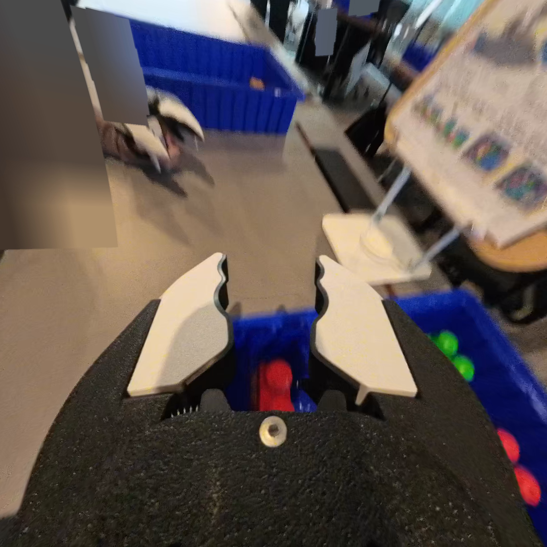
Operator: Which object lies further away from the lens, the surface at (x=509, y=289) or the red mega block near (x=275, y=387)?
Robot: surface at (x=509, y=289)
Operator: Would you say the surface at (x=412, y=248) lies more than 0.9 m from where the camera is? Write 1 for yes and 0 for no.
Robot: 0
